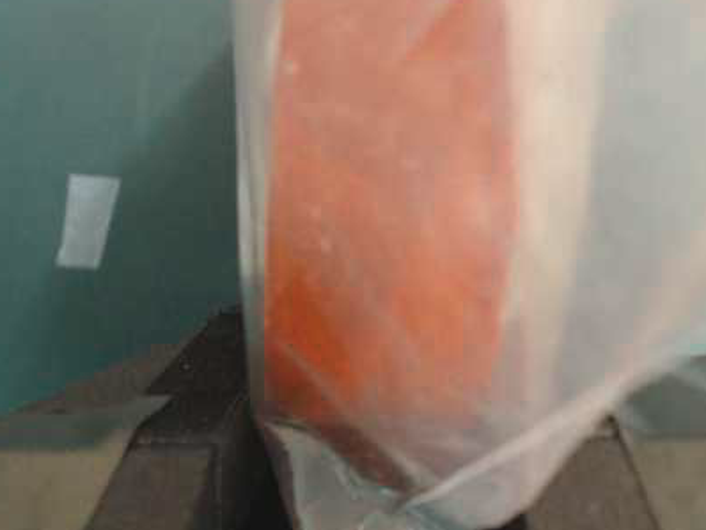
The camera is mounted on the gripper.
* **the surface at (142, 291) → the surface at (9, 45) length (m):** 0.043
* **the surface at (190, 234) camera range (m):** 0.158
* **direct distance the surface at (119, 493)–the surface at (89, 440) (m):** 0.006
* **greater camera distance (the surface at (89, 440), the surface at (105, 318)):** surface at (105, 318)
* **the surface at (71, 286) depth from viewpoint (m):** 0.155
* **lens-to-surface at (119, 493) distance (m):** 0.082
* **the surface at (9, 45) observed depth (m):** 0.166
